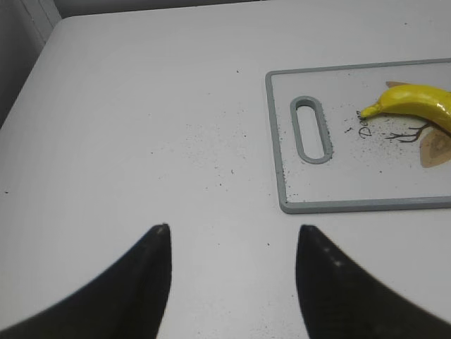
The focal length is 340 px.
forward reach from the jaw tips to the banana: 30.5 cm.
